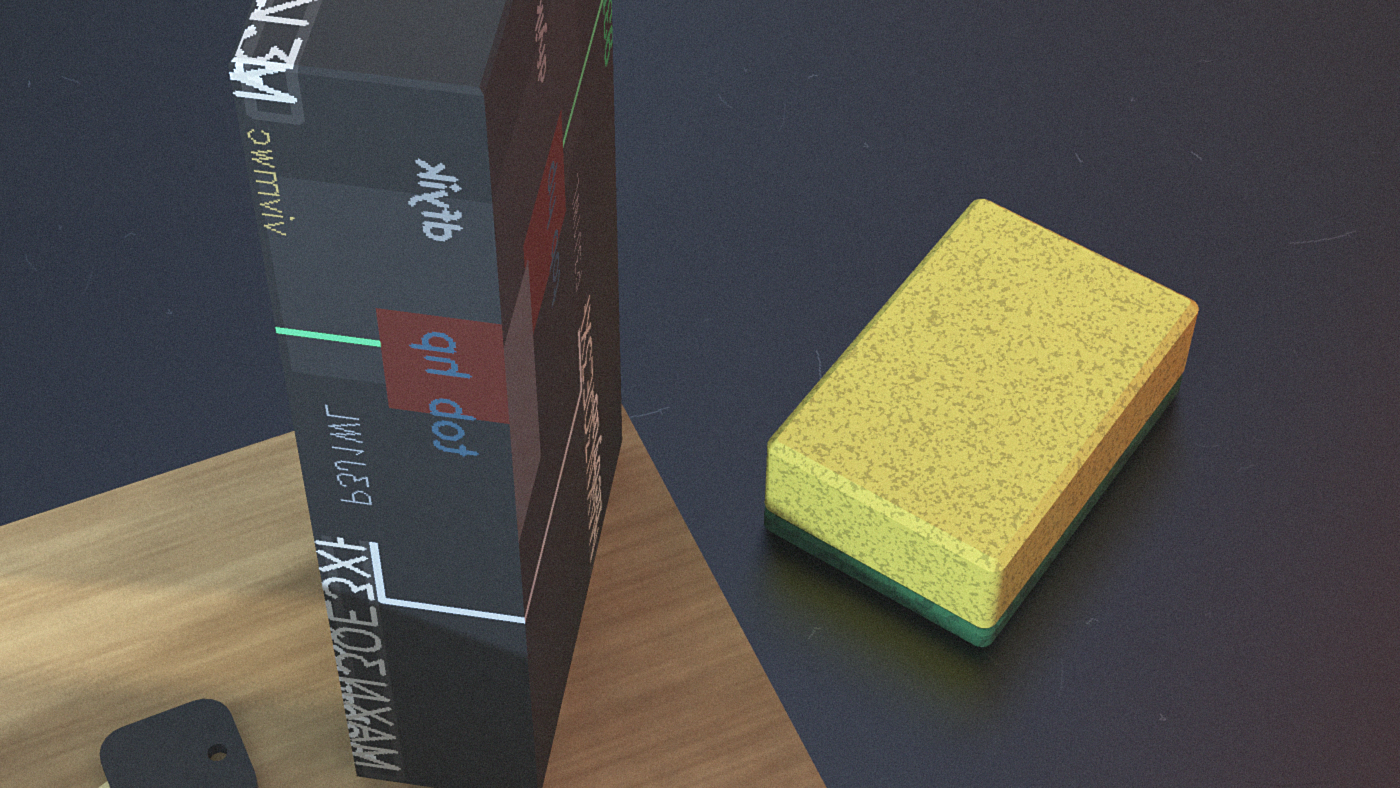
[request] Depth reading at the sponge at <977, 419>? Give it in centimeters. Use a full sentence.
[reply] The sponge at <977, 419> sits 55.1 centimeters from the camera.
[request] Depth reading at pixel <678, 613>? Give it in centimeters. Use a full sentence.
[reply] Pixel <678, 613> sits 55.6 centimeters from the camera.
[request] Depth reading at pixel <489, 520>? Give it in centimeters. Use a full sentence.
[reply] Pixel <489, 520> sits 45.3 centimeters from the camera.
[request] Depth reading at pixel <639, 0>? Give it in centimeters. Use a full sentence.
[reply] Pixel <639, 0> sits 67.4 centimeters from the camera.
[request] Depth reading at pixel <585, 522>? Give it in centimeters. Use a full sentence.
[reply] Pixel <585, 522> sits 54.0 centimeters from the camera.
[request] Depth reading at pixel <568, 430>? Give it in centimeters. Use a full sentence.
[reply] Pixel <568, 430> sits 49.9 centimeters from the camera.
